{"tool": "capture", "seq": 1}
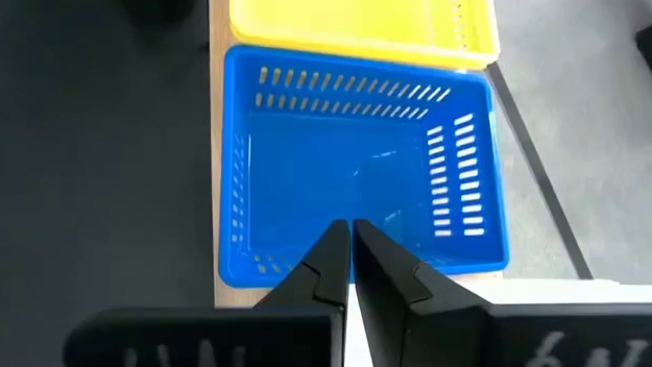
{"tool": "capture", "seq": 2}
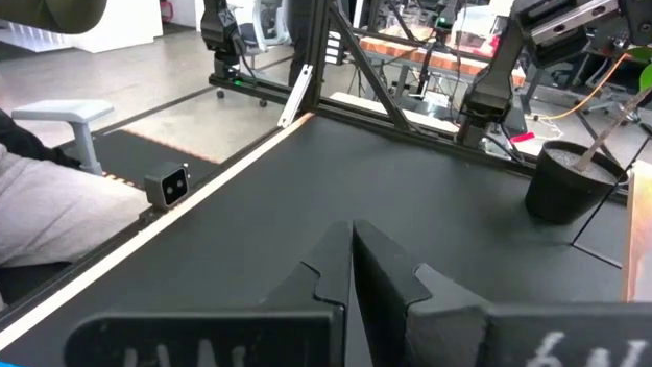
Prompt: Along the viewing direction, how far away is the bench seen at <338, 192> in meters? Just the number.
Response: 0.555

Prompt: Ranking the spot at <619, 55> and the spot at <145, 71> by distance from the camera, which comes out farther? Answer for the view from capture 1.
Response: spot at <619, 55>

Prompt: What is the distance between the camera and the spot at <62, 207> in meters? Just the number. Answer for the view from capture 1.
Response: 0.313

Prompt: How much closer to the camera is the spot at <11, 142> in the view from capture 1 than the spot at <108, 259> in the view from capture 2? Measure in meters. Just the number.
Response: 0.069

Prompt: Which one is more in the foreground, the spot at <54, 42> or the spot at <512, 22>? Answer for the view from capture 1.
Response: spot at <54, 42>

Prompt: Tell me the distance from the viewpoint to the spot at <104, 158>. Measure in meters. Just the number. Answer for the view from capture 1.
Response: 0.331

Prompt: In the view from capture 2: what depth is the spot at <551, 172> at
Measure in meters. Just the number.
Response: 0.521

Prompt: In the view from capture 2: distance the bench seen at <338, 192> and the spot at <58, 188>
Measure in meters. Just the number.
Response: 0.537

